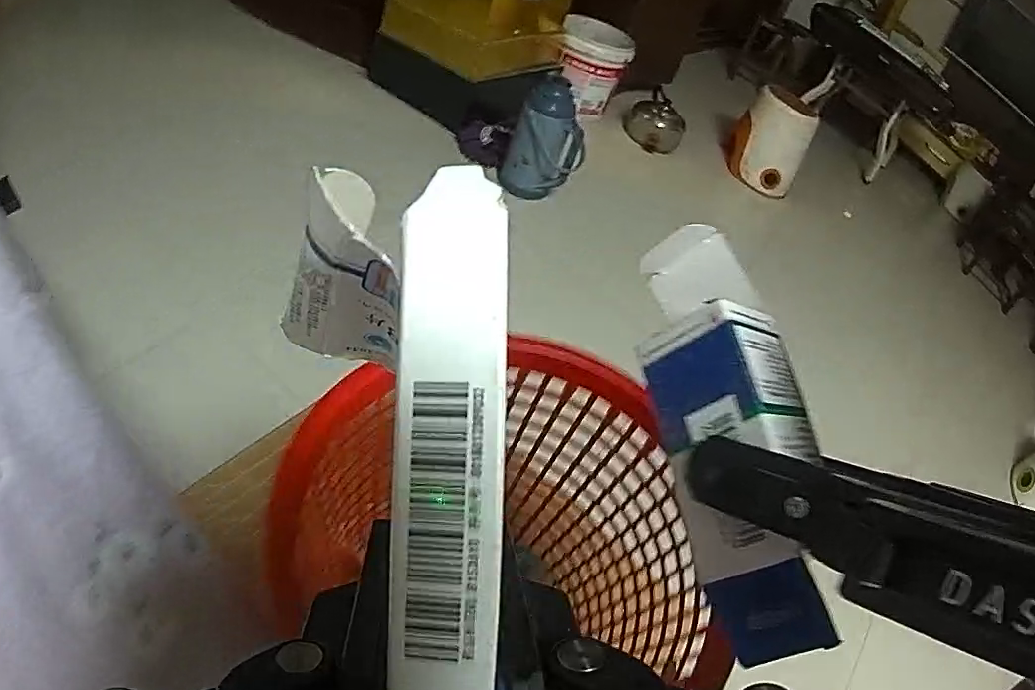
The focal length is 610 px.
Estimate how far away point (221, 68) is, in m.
1.967
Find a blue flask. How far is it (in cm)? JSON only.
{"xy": [544, 135], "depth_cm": 155.5}
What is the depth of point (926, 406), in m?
1.627
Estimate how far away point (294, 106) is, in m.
1.851
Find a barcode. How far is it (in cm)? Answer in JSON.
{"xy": [450, 472], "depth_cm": 7.4}
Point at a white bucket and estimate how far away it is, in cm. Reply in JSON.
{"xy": [595, 60], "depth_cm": 192.3}
